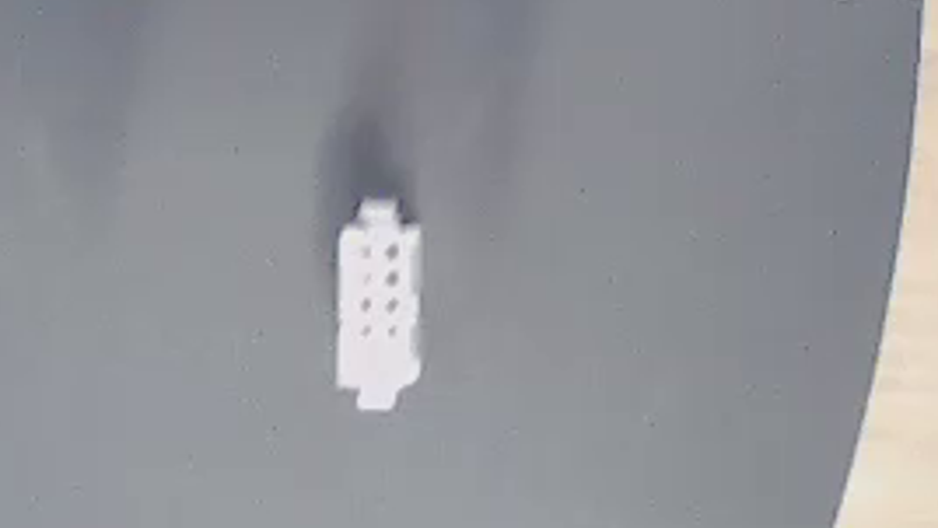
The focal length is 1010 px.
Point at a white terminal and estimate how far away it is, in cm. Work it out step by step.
Location: (379, 246)
Endpoints: (379, 201), (379, 410)
Apparent size = 410 - 201 = 209 px
Actual size ≈ 3.2 cm
Depth = focal length × actual size / apparent size = 1010 × 3.2 / 209 = 15.5 cm
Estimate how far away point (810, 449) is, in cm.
16.2
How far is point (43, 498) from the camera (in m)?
0.16
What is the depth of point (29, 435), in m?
0.16
